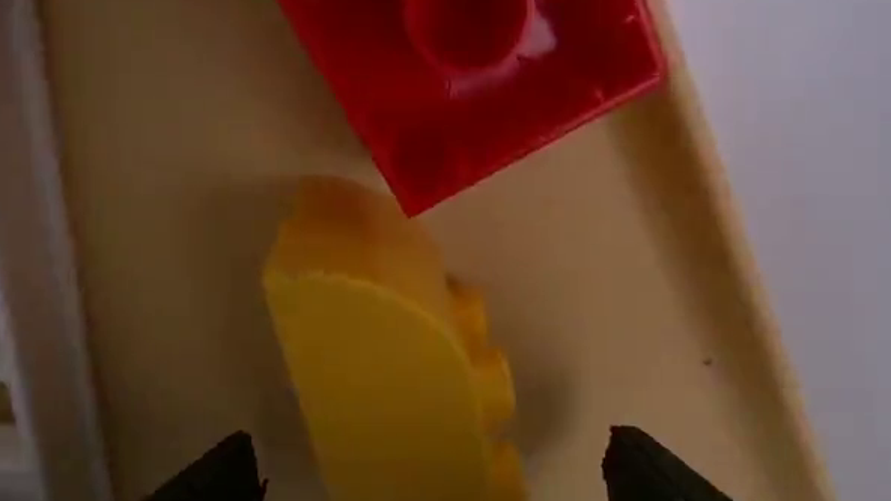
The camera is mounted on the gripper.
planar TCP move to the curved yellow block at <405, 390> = left by 0 in / up by 1 in
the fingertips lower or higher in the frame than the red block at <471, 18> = lower
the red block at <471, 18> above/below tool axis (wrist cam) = up by 3 in
